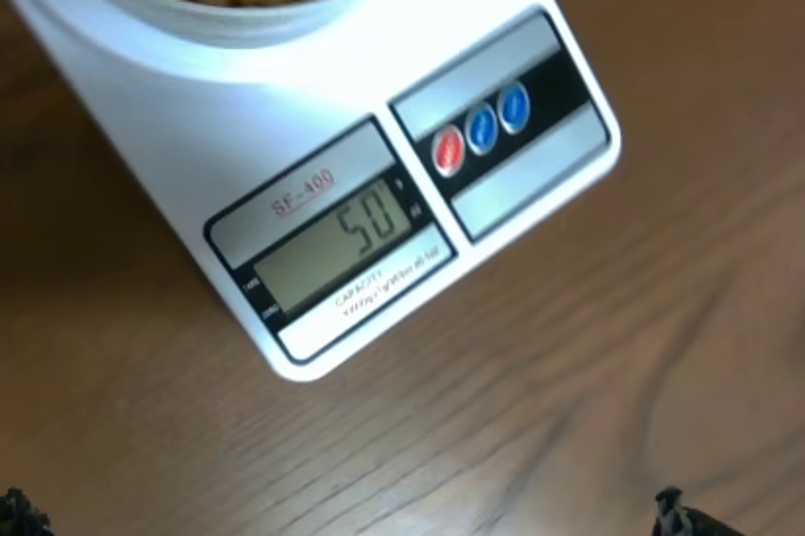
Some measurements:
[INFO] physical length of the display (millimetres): 51
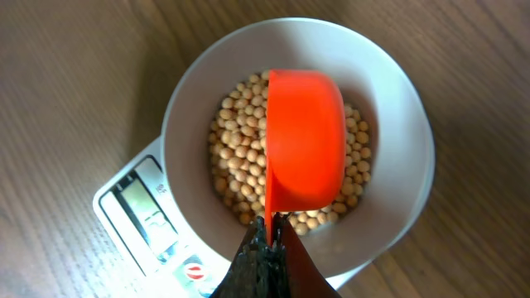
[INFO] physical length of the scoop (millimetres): 54
